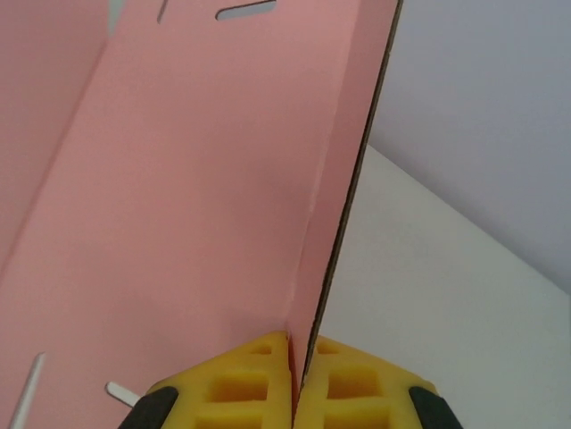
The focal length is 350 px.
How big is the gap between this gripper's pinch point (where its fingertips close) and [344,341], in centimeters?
30.3

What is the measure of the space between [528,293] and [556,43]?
34.4cm

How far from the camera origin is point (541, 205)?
502mm

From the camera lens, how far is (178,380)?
6.6 centimetres

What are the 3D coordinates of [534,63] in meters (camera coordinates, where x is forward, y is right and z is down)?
(0.390, 0.281, -0.170)

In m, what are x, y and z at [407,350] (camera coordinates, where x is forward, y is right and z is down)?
(0.395, 0.137, 0.156)

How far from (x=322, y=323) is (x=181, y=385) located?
0.326 meters

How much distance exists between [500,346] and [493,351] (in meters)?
0.016

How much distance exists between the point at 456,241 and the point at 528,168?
0.451 feet

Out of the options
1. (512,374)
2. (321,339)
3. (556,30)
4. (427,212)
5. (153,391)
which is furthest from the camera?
(427,212)

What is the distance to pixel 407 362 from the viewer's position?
388 millimetres

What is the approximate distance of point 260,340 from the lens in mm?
83

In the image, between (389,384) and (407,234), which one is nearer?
(389,384)

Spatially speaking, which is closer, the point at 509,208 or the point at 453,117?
the point at 453,117

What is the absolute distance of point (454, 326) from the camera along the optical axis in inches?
17.15

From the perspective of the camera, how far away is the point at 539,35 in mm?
372

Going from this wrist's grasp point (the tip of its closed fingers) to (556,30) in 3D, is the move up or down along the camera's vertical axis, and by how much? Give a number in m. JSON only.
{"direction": "up", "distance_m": 0.228}

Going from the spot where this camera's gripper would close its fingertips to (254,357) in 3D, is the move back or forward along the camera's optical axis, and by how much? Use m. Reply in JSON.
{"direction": "back", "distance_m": 0.019}

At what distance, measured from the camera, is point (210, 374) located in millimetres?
69

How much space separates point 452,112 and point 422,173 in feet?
0.386

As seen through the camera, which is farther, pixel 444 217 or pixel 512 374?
pixel 444 217

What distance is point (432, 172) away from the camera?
55.4 cm

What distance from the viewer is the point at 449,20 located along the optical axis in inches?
15.81

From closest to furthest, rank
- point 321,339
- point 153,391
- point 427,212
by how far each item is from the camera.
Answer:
1. point 153,391
2. point 321,339
3. point 427,212

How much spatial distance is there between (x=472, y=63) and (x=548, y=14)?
0.080m

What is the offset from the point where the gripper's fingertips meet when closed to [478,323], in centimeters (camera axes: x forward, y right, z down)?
(35.9, 25.0, 10.8)

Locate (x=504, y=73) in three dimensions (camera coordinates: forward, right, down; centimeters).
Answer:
(41.1, 25.9, -16.7)
